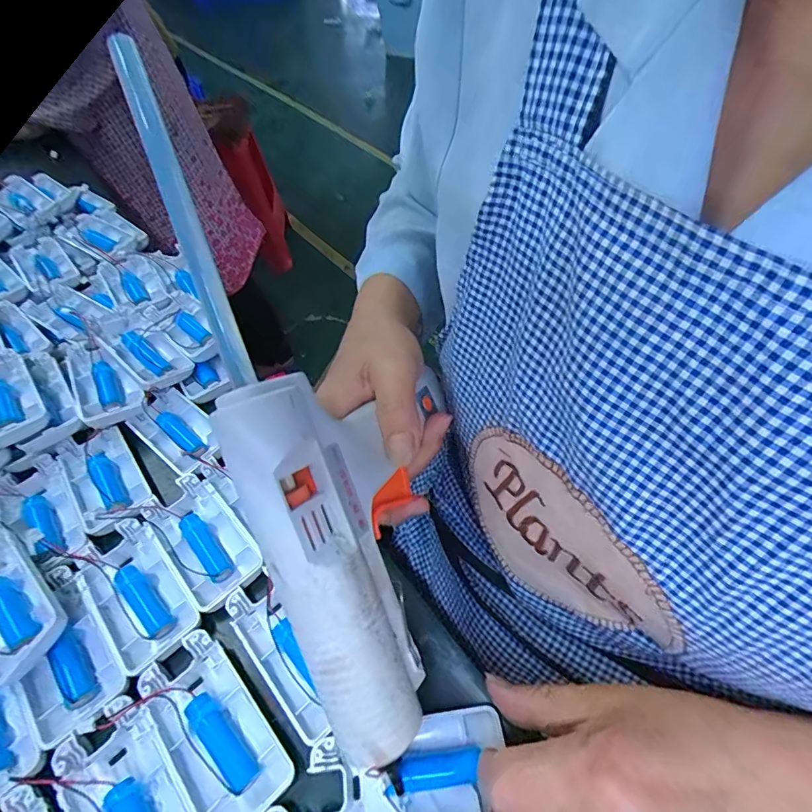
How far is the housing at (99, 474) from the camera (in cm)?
32.7
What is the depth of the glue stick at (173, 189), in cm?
19.4
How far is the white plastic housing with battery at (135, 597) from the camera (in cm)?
28.2
